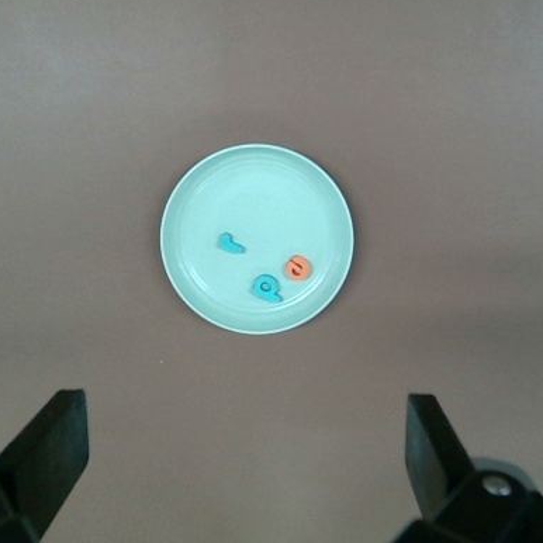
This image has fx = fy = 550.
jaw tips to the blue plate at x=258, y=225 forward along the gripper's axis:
16 in.
